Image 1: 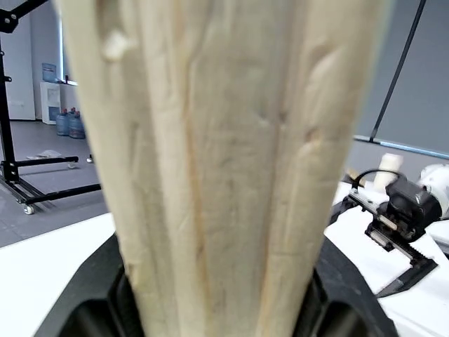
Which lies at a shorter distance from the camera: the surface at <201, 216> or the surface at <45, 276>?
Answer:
surface at <201, 216>
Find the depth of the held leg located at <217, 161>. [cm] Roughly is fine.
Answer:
4
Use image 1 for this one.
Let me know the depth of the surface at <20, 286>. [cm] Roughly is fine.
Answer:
26
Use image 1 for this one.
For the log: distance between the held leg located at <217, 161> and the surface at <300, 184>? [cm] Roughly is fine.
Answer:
2
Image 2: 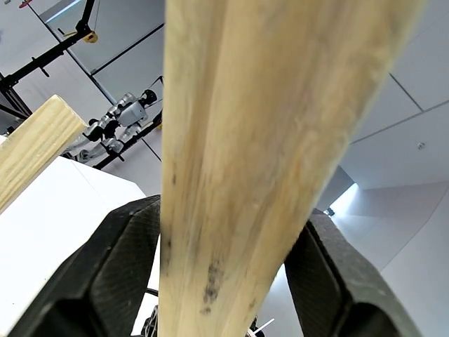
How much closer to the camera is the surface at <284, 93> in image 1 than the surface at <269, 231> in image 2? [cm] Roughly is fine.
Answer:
2
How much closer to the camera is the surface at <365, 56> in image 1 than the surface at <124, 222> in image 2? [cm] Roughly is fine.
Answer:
3
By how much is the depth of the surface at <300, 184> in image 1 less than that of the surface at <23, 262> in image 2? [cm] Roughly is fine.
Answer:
27
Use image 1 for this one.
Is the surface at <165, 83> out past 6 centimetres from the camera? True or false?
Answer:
False
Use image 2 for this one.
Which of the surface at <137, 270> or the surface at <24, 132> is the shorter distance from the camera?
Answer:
surface at <137, 270>
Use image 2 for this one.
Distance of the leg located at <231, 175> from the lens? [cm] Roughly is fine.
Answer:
5
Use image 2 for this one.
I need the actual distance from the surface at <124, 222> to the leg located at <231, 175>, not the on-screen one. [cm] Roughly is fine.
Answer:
4
